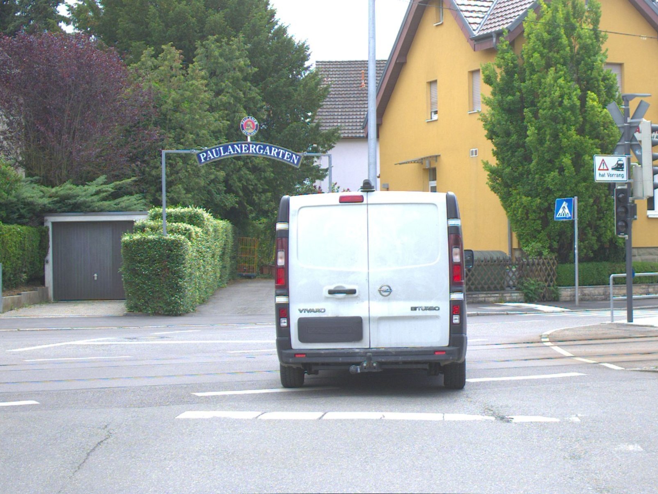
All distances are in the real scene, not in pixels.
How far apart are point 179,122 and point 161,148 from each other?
1.47 metres

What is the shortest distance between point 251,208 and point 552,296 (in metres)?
15.3

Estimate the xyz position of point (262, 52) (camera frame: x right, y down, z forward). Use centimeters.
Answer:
(-246, -708, 5184)

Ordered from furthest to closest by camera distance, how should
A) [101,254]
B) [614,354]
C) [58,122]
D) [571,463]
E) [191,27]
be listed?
[191,27] → [58,122] → [101,254] → [614,354] → [571,463]

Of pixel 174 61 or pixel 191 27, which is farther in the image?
pixel 191 27

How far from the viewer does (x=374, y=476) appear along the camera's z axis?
29.0 feet

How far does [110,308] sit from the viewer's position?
117 feet

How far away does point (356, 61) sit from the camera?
79.7 m

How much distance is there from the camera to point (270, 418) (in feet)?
38.7

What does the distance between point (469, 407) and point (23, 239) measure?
25104 mm

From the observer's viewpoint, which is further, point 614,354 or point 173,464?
point 614,354

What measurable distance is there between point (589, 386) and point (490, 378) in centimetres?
120

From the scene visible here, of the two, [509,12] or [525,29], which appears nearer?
[525,29]

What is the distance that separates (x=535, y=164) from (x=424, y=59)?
929 cm

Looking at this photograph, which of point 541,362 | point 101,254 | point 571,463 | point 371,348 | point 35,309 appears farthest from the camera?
point 101,254

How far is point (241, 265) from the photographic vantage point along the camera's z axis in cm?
4836

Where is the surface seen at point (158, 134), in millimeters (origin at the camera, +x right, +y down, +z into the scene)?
(-5311, -3486, 44024)

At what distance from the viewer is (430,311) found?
13.0 metres

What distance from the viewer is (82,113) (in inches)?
1641

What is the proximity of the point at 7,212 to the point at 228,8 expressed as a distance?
727 inches

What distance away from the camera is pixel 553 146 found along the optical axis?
3958cm

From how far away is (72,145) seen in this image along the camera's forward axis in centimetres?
4096

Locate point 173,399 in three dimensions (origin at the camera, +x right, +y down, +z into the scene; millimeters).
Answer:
(-1467, 1423, 13324)
